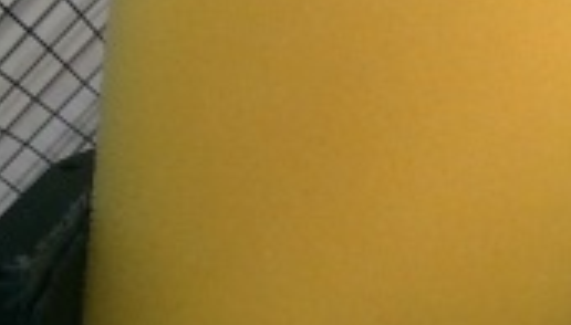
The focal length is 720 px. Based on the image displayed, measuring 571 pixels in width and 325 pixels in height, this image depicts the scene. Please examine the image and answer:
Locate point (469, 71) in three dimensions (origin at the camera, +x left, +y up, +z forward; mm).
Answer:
(-19, 10, 74)

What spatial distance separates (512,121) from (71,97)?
18.5 centimetres

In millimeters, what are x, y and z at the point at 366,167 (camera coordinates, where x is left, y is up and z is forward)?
(-8, 0, 73)

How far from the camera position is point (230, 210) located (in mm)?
74

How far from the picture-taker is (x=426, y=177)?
0.239 feet

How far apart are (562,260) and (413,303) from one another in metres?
0.016

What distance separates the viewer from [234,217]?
0.241ft

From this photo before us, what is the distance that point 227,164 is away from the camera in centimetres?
7.4

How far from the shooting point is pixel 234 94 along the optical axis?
7.5cm

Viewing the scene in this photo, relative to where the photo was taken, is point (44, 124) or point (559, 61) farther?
point (44, 124)

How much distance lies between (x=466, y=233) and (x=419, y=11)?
0.077ft

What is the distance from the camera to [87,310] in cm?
7.4

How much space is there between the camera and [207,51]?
2.96 inches

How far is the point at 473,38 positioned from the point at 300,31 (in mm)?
18

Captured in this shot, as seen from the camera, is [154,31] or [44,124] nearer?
[154,31]

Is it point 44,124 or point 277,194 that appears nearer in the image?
point 277,194

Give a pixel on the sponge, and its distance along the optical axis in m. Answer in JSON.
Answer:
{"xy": [400, 190], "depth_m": 0.073}

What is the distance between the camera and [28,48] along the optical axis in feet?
0.784
